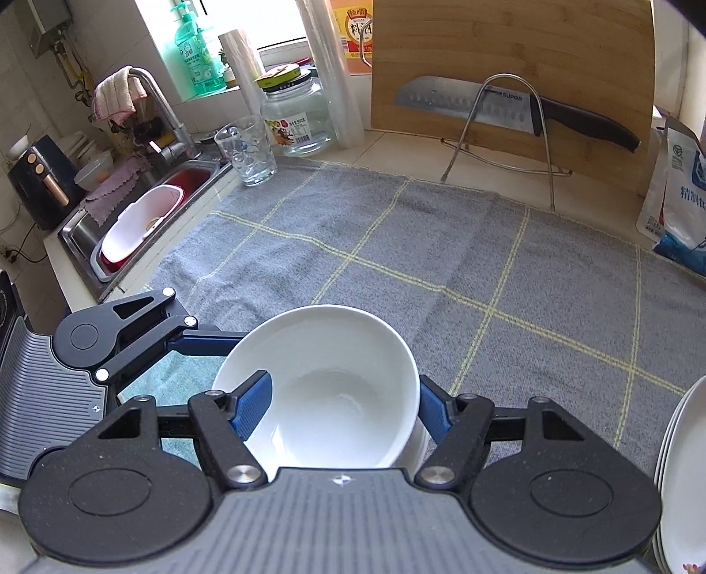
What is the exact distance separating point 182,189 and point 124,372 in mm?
599

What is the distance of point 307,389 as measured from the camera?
6.42 inches

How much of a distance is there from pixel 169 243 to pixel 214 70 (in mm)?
516

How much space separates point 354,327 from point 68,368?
0.157 meters

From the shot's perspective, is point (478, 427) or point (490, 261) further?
point (490, 261)

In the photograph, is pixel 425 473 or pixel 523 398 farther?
pixel 523 398

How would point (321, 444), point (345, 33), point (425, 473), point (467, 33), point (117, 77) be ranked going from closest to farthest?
point (425, 473) → point (321, 444) → point (467, 33) → point (345, 33) → point (117, 77)

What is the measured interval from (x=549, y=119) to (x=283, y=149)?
16.60 inches

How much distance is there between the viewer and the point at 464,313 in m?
0.280

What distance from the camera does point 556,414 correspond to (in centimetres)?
7.6

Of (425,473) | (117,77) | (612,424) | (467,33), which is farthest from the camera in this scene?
(117,77)

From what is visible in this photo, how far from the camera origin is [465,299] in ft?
0.946

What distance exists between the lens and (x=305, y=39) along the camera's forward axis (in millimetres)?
546

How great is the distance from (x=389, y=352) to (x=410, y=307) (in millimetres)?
154

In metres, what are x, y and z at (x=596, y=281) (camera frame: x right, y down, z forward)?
(0.258, -0.021, 0.258)

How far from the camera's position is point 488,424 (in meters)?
0.079

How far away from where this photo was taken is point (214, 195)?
52.6 cm

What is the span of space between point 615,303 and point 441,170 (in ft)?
0.932

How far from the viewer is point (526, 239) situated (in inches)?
12.11

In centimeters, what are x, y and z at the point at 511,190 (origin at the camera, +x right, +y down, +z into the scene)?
(21.4, -14.1, 35.8)

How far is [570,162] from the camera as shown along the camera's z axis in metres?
0.282

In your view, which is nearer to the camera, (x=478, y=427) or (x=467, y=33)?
(x=478, y=427)

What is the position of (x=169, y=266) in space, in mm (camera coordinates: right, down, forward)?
(-244, -52, 419)
